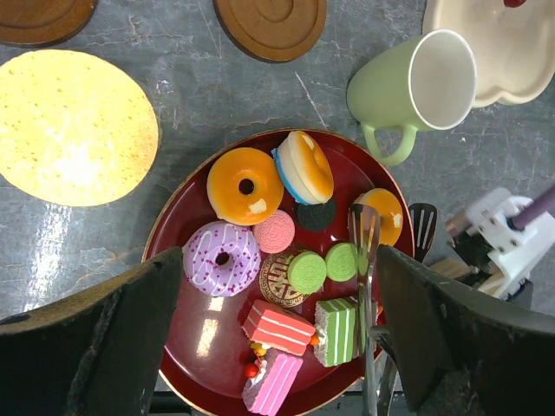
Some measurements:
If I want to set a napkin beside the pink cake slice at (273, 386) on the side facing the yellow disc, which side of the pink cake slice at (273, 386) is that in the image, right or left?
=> left
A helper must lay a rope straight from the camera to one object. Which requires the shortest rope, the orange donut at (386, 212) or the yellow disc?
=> the yellow disc
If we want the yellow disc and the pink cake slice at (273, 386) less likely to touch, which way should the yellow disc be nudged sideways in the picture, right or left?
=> left
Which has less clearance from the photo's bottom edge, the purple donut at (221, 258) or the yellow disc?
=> the purple donut
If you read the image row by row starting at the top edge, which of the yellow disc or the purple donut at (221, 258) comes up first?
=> the yellow disc
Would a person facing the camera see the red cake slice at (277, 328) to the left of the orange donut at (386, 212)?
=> no
